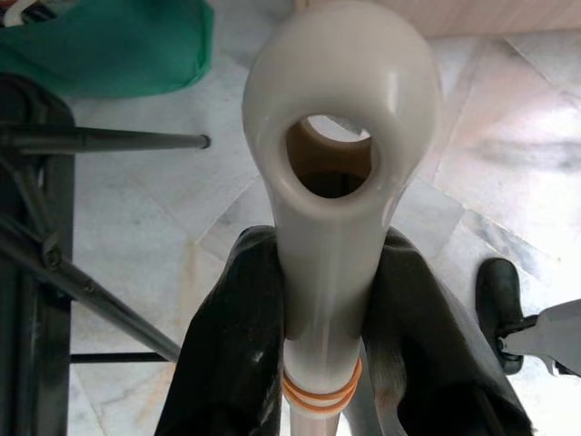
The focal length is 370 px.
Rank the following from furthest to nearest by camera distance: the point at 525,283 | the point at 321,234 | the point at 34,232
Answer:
the point at 525,283
the point at 34,232
the point at 321,234

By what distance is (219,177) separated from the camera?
2.226 ft

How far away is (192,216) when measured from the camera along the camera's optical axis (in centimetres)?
68.4

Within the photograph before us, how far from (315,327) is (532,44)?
774mm

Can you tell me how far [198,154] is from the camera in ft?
2.240

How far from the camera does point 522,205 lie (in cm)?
64.6

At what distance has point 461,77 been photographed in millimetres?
656

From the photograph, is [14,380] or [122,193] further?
[122,193]

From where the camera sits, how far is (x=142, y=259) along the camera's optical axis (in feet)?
2.297

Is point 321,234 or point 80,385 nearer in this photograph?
point 321,234

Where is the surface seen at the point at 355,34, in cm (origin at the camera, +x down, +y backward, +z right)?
(-3.5, -7.1, 1.2)

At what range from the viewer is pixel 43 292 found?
0.275 metres

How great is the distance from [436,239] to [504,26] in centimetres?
37.2

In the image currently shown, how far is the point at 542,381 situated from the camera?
2.109ft

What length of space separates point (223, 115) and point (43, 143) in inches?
17.32

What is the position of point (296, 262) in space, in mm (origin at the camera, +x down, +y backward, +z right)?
(9, -72, 0)

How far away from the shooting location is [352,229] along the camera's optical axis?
0.205 ft

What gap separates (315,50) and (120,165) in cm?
72.2

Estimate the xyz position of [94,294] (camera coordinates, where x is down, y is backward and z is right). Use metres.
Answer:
(0.063, -0.301, -0.162)

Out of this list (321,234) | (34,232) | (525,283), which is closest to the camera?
(321,234)

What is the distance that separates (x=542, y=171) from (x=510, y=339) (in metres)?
0.292

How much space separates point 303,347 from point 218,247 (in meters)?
0.603

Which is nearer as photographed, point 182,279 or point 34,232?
point 34,232
